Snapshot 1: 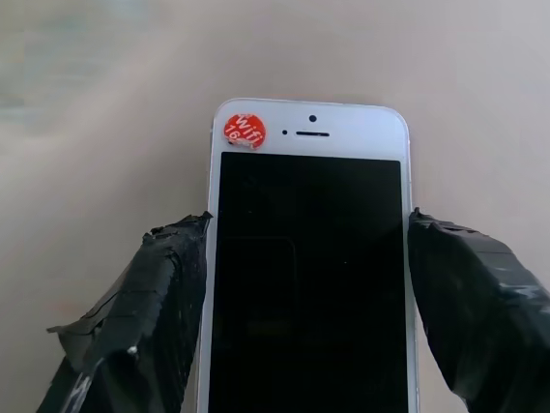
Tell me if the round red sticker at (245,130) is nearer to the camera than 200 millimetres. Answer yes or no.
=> Yes
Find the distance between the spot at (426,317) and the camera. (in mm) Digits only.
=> 91
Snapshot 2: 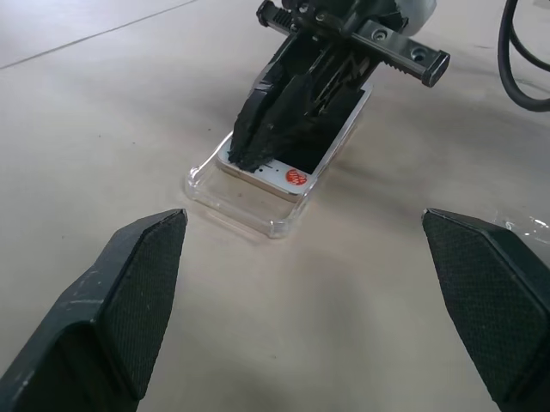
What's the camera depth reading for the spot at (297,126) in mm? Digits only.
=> 173
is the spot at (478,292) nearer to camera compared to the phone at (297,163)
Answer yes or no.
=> Yes
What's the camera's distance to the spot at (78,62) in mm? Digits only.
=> 229
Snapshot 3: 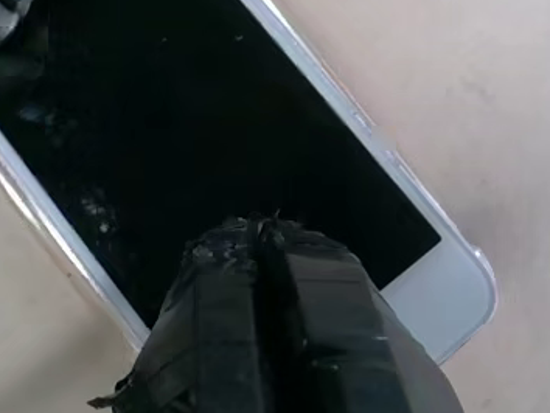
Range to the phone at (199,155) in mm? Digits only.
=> 110
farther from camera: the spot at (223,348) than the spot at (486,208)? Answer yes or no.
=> No
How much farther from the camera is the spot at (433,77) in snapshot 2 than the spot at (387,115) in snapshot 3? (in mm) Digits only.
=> 27
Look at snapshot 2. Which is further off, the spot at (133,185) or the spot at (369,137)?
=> spot at (369,137)
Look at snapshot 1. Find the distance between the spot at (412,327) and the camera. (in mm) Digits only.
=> 98
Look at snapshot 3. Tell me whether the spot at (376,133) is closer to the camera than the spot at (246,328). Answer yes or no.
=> No
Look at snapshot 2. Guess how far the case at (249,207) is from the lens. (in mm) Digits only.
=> 166
